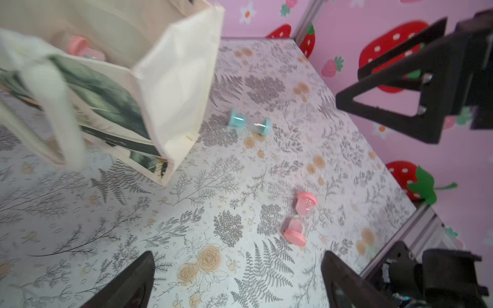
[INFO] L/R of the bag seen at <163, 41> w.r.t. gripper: left
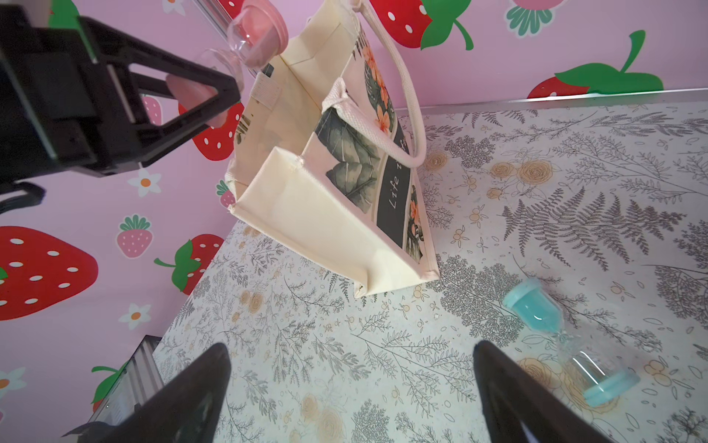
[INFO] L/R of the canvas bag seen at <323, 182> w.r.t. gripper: left
